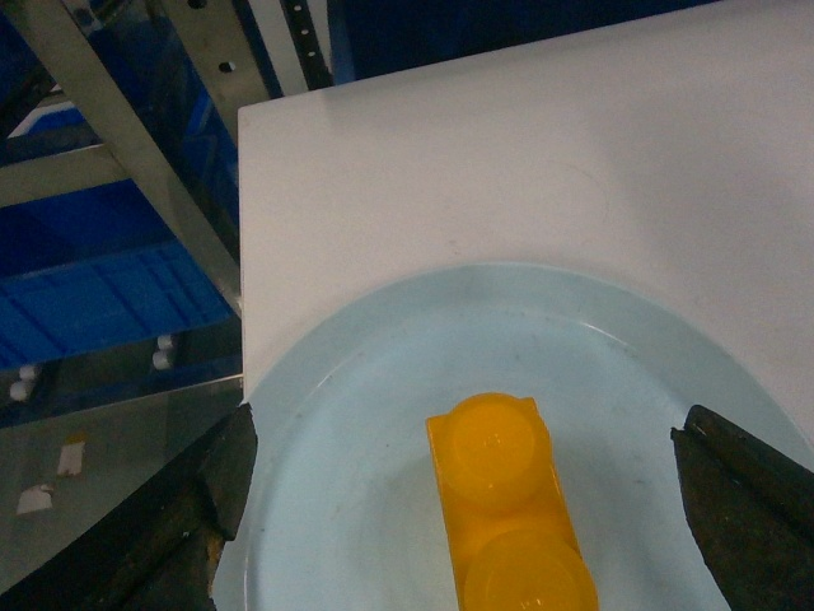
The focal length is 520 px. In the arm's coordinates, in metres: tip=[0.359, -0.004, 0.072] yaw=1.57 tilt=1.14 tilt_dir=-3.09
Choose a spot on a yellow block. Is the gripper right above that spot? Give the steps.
Yellow block: pixel (510, 531)
Where the gripper would land: (463, 464)
Gap right in the picture ≈ 0.009 m
Gap up in the picture ≈ -0.013 m
Picture right, in the arm's axes = (cos(yaw), sin(yaw)) = (cos(1.57), sin(1.57)) = (0.001, 1.000)
Picture up, in the arm's axes = (-sin(yaw), cos(yaw)) = (-1.000, 0.001)
Move = gap right × picture right + gap up × picture up = 0.009 × (0.001, 1.000) + (-0.013) × (-1.000, 0.001) = (0.013, 0.009) m
Target = tip + move = (0.359, -0.004) + (0.013, 0.009) = (0.372, 0.005) m
Distance to move = √(0.013² + 0.009²) = 0.016 m
Lined up (within 0.02 m)? 0.016 < 0.02, so yes
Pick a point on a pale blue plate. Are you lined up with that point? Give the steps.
Pale blue plate: pixel (344, 527)
Where the gripper would land: (463, 464)
Gap right in the picture ≈ -0.041 m
Gap up in the picture ≈ 0.001 m
Picture right, in the arm's axes = (cos(yaw), sin(yaw)) = (cos(1.57), sin(1.57)) = (0.001, 1.000)
Picture up, in the arm's axes = (-sin(yaw), cos(yaw)) = (-1.000, 0.001)
Move = gap right × picture right + gap up × picture up = -0.041 × (0.001, 1.000) + 0.001 × (-1.000, 0.001) = (-0.001, -0.041) m
Target = tip + move = (0.359, -0.004) + (-0.001, -0.041) = (0.358, -0.045) m
Distance to move = √((-0.001)² + (-0.041)²) = 0.041 m
Lined up (within 0.02 m)? 0.041 ≥ 0.02, so no
